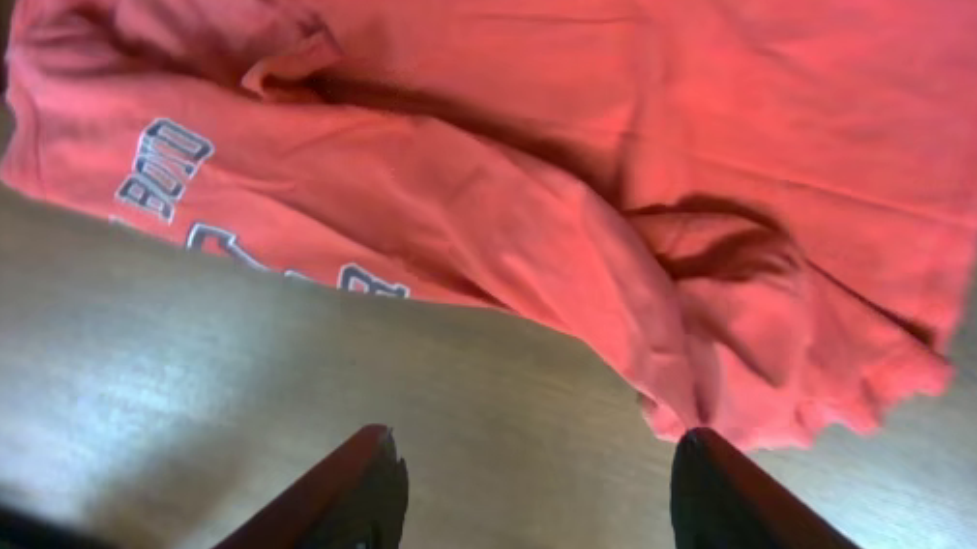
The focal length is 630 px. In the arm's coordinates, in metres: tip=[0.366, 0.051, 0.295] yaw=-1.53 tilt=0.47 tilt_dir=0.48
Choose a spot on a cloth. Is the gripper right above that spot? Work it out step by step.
Cloth: at (647, 138)
Spot straight below the gripper: (638, 340)
Offset right in the image ≈ 0.003 m
Offset up in the image ≈ 0.118 m
Image right, in the arm's axes = (cos(yaw), sin(yaw)) = (cos(-1.53), sin(-1.53)) = (0.041, -0.999)
Image up, in the arm's axes = (-sin(yaw), cos(yaw)) = (0.999, 0.041)
Move = offset right × image right + offset up × image up = 0.003 × (0.041, -0.999) + 0.118 × (0.999, 0.041) = (0.118, 0.002) m
New position = tip + move = (0.366, 0.051) + (0.118, 0.002) = (0.484, 0.053) m
Length of the move = √(0.118² + 0.002²) = 0.118 m
Lined up (within 0.02 m)? 0.118 ≥ 0.02, so no
